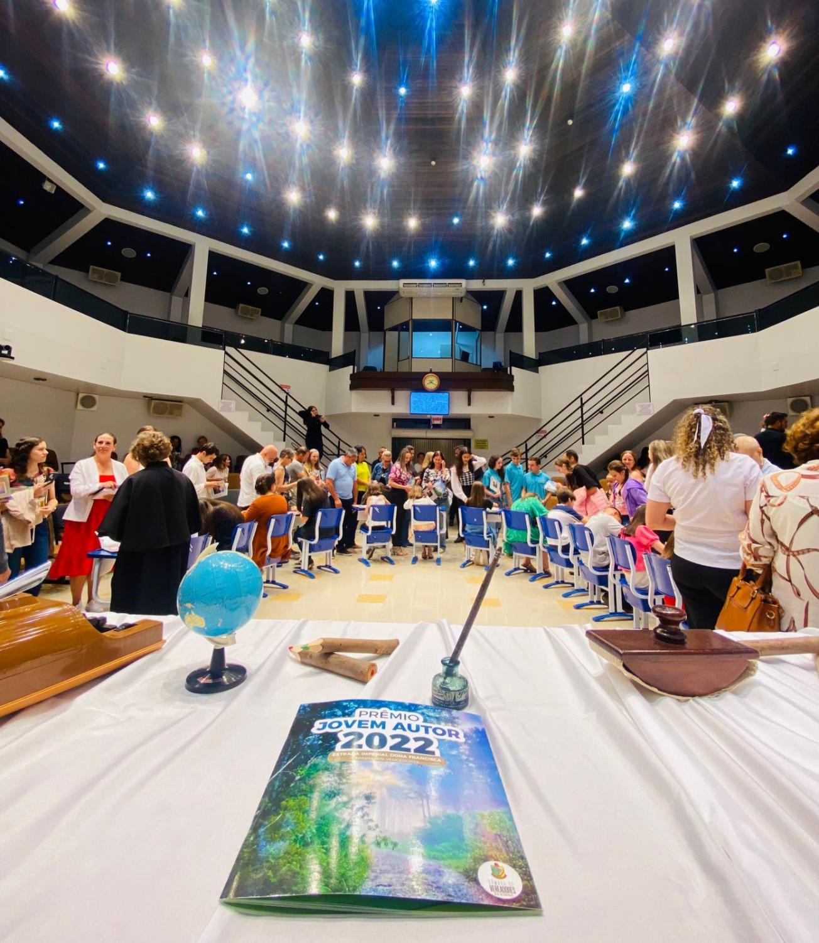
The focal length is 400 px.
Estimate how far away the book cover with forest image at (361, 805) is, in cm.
47.3
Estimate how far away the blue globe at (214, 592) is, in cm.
79.8
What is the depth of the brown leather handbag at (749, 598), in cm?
140.1
